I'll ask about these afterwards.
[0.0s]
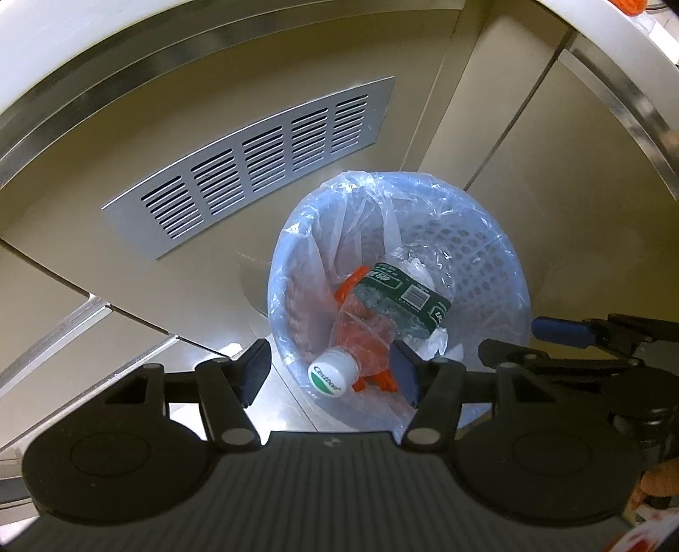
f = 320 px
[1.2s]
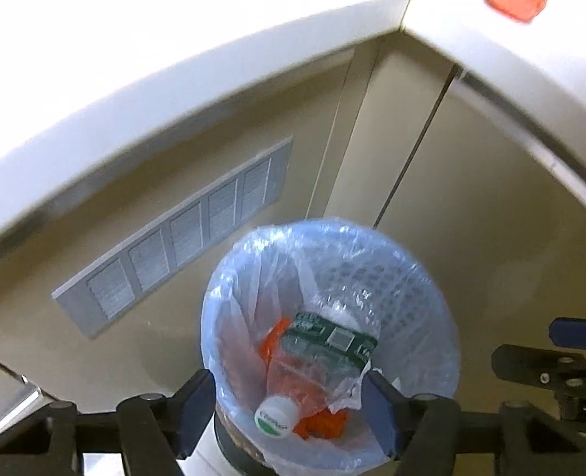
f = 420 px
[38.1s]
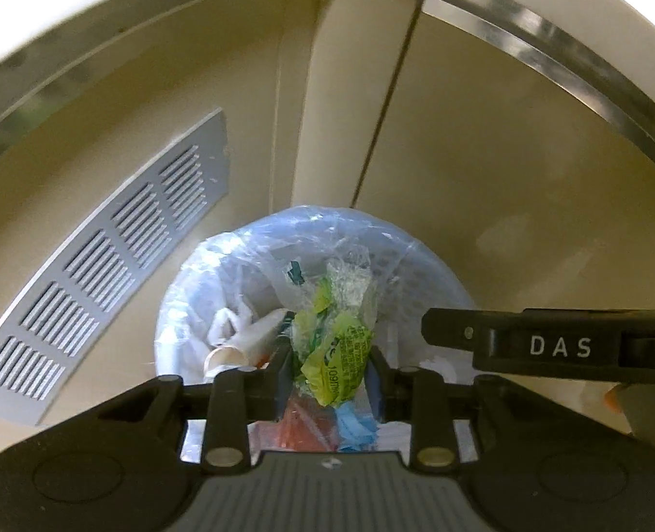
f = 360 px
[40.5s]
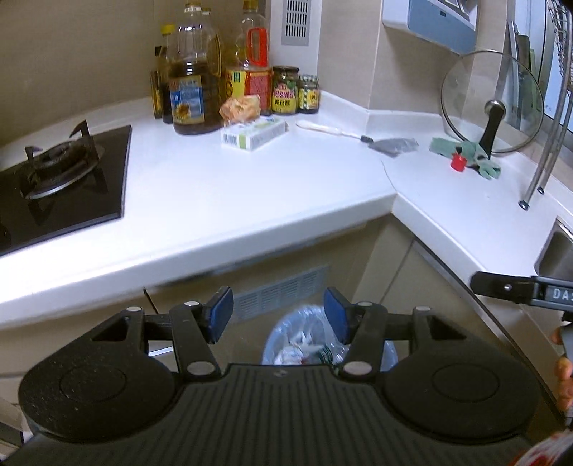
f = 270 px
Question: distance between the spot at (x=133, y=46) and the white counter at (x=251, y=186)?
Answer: 57.7 centimetres

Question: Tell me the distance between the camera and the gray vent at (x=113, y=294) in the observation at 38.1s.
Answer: 19.5 centimetres

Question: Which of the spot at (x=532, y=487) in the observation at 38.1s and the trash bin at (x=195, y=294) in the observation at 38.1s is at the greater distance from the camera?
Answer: the trash bin at (x=195, y=294) in the observation at 38.1s

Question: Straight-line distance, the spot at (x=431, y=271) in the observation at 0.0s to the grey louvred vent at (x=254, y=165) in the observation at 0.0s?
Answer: 24.5 centimetres

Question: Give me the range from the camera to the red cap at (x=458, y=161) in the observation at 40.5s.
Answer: 47.2 centimetres

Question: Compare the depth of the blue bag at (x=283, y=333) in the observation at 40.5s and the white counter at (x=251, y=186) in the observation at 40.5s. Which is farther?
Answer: the blue bag

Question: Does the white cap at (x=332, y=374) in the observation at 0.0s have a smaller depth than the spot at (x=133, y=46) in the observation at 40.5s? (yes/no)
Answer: yes

